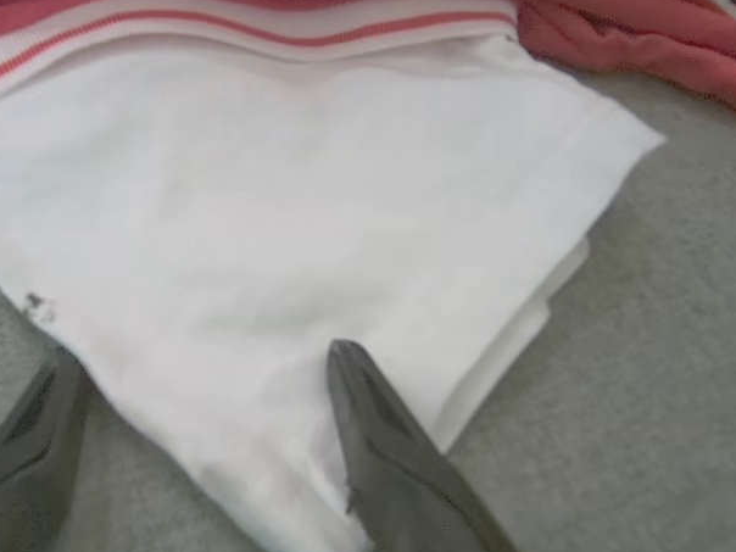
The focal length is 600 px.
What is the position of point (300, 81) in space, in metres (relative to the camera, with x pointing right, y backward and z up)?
(-0.016, -0.141, 0.045)

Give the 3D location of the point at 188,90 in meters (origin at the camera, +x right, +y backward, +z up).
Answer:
(-0.038, -0.126, 0.040)

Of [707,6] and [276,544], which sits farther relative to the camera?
[707,6]

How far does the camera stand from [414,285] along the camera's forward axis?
0.117 meters

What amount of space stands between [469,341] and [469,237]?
0.024 meters

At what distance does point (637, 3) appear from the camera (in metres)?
0.175

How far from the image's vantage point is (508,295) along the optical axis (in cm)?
11.9

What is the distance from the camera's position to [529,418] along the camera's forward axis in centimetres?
11.6

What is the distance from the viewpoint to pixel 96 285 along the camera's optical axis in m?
0.096

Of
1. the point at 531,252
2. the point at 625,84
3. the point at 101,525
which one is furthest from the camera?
the point at 625,84

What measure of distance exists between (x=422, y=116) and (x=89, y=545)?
0.366ft

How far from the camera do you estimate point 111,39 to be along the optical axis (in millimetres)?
123

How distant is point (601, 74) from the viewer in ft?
0.622

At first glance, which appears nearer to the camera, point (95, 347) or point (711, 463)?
point (95, 347)

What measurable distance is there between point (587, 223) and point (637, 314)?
0.081 ft

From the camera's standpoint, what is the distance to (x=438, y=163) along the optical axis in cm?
13.6

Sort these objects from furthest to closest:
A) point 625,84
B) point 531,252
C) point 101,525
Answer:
point 625,84 → point 531,252 → point 101,525

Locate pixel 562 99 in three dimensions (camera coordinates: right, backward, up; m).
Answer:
(0.042, -0.149, 0.039)

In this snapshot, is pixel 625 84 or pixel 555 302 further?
pixel 625 84

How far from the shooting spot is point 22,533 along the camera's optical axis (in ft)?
0.209

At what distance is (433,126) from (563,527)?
0.085 meters

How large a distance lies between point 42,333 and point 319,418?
1.92 inches
